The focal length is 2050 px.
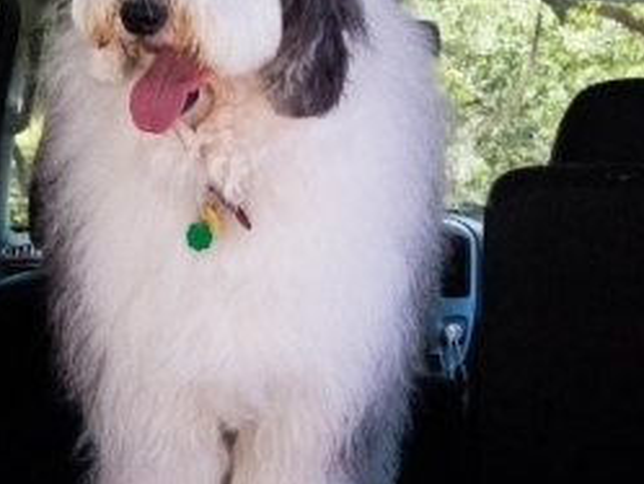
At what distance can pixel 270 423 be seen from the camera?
3463 millimetres

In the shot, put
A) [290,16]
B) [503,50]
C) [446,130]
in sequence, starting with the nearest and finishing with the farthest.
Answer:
[290,16], [446,130], [503,50]

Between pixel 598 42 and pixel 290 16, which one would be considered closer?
pixel 290 16

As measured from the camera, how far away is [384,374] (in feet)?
11.8

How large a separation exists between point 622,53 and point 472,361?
1012 millimetres

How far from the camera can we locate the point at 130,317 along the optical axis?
134 inches

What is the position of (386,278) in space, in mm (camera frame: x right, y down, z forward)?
(110, 61, 3476)

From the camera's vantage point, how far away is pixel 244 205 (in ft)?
10.9

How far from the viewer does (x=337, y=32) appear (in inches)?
132

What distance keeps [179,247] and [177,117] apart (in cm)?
23

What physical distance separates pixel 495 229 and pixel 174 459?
0.75m

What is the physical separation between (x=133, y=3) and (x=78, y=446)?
1009mm

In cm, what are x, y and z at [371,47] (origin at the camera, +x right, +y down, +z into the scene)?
(8, -33, 351)

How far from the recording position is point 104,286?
342 centimetres

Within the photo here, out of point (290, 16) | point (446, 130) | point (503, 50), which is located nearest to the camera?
point (290, 16)

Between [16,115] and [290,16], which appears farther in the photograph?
[16,115]

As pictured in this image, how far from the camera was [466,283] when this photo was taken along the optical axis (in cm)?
551

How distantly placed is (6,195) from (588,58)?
157cm

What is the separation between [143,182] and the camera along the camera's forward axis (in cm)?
336

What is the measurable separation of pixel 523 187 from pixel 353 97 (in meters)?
0.49

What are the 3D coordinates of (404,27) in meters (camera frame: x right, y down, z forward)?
(0.15, -0.39, 3.71)

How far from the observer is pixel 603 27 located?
211 inches

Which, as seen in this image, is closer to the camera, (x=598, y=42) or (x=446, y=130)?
(x=446, y=130)
